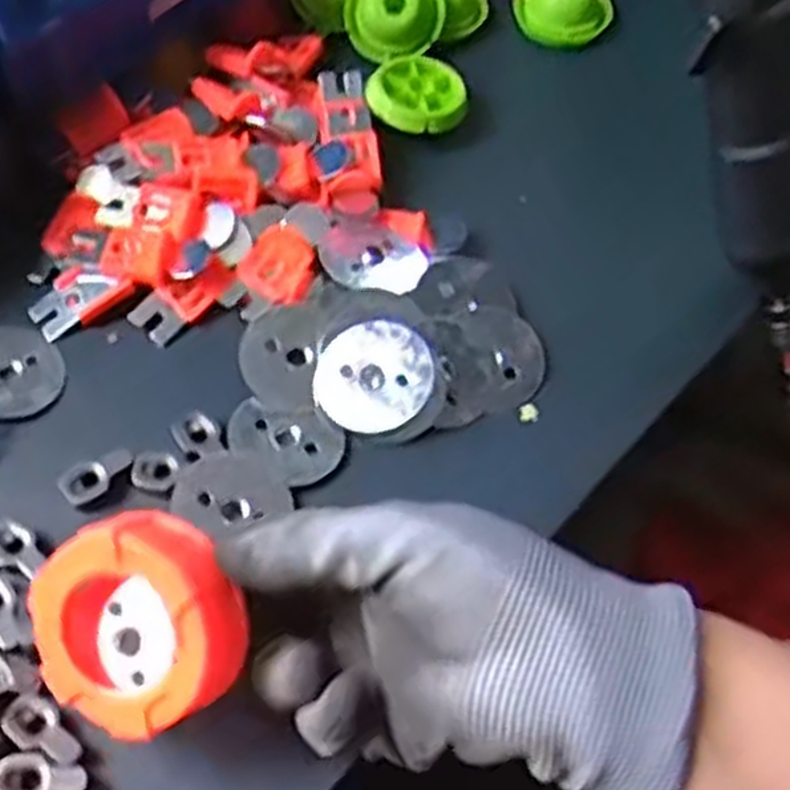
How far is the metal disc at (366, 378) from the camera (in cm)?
41.4
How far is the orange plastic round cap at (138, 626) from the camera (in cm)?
32.0
